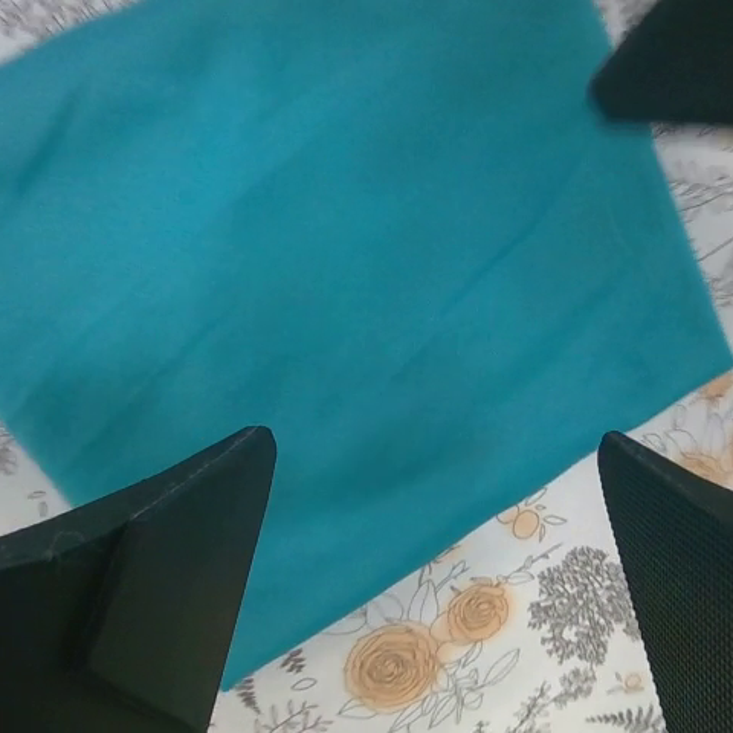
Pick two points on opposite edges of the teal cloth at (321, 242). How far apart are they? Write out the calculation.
Physical size: about 22.3 cm
Opposite edges: (15, 435), (589, 75)
Apparent size = sqrt((589 - 15)^2 + (435 - 75)^2) = 678 px
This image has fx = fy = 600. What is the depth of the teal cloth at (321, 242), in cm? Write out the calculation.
Distance from the camera = focal length * physical size / apparent size = 600 * 22.3 / 678 = 19.7 cm
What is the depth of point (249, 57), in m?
0.183
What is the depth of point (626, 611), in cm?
27.0
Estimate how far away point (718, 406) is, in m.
0.262
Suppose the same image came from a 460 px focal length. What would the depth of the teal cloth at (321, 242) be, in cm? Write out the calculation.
Distance from the camera = focal length * physical size / apparent size = 460 * 22.3 / 678 = 15.1 cm
